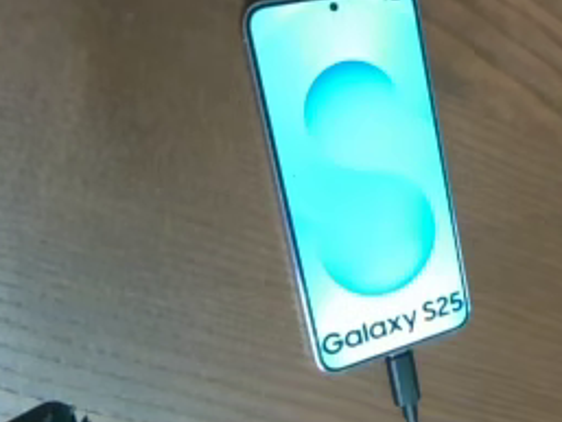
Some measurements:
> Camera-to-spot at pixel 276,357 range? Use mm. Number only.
288
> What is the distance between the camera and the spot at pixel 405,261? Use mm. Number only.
291
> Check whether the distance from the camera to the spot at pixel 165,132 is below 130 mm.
no
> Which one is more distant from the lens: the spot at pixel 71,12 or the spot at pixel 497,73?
spot at pixel 497,73
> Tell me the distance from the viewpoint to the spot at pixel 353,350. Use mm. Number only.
288
